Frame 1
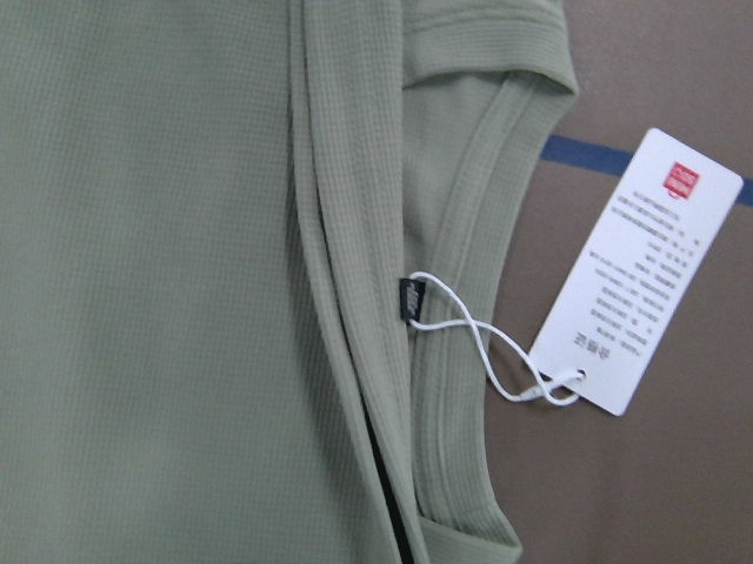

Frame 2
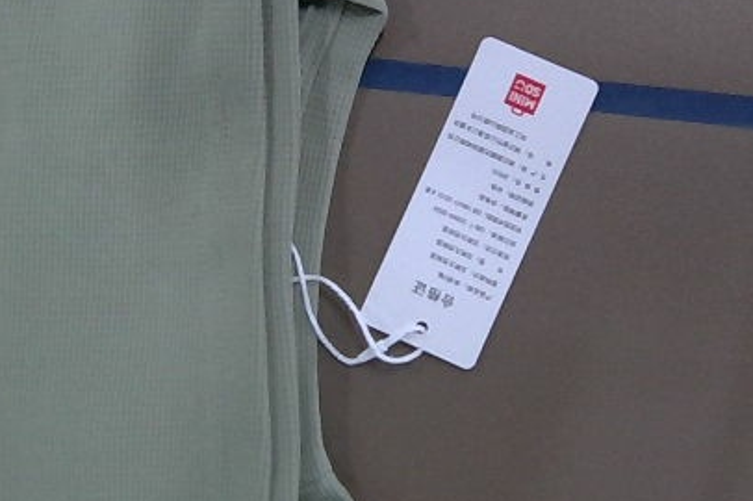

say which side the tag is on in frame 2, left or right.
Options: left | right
right
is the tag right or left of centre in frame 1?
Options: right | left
right
